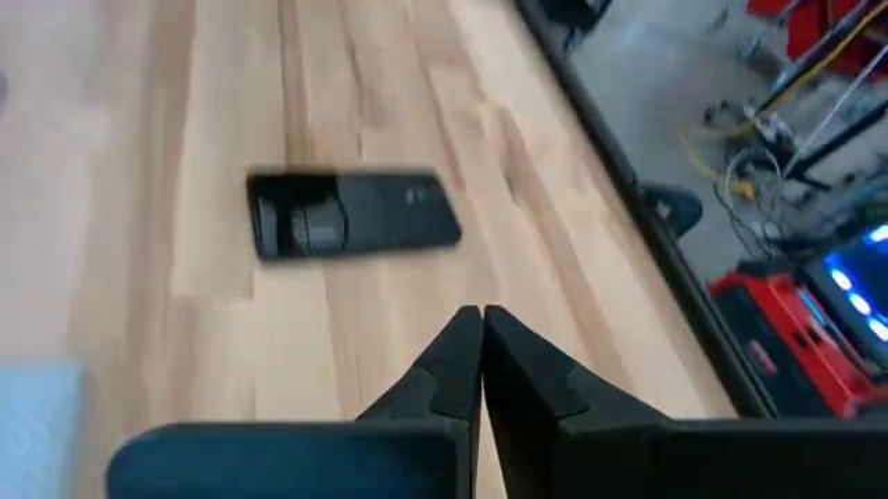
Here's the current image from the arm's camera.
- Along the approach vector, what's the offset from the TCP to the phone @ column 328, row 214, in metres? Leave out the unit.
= 0.221
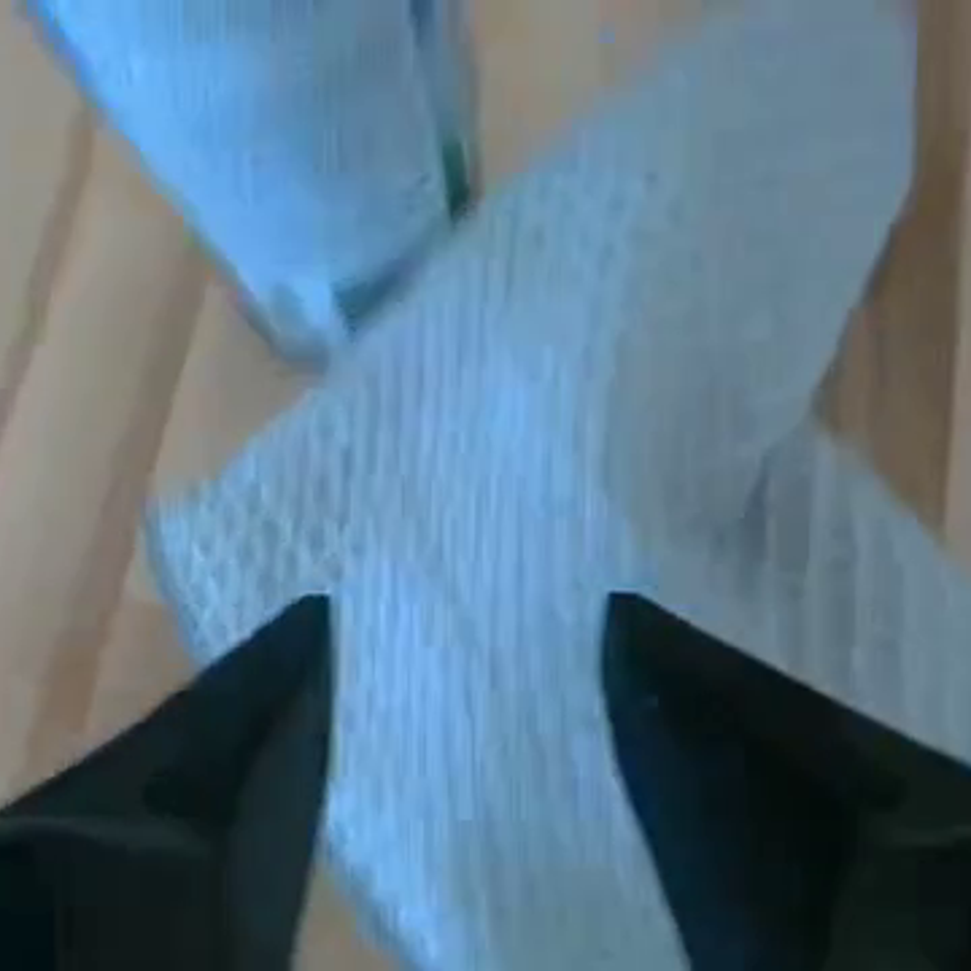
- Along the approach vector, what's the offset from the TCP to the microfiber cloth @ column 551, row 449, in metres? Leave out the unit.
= 0.068
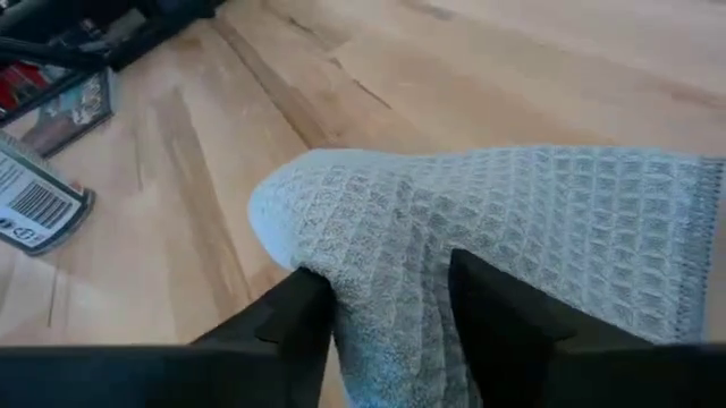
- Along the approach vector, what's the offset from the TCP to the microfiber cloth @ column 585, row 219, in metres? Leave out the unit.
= 0.020
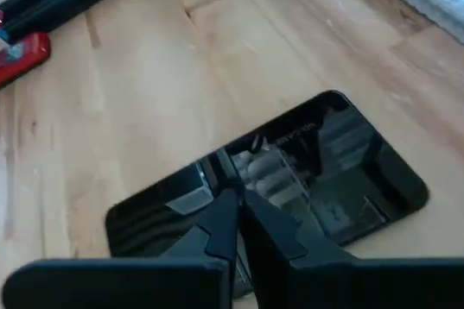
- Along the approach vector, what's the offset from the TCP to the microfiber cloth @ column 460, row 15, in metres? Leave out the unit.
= 0.078
